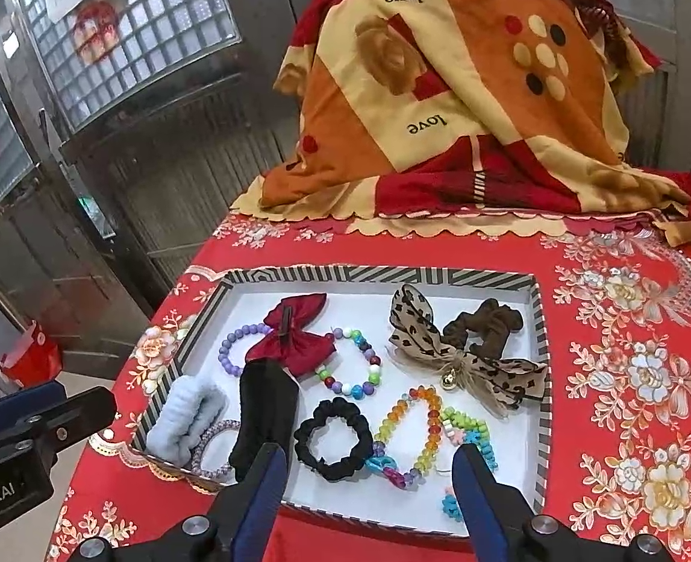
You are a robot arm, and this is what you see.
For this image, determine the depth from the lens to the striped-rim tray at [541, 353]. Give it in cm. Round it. Depth: 26 centimeters.
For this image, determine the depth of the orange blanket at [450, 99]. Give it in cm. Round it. Depth: 49 centimeters.
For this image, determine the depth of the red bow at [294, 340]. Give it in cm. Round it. Depth: 33 centimeters.
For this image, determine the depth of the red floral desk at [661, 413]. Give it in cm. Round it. Depth: 21 centimeters.
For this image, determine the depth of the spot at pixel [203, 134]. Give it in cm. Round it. Depth: 80 centimeters.
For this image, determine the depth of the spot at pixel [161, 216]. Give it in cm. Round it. Depth: 103 centimeters.
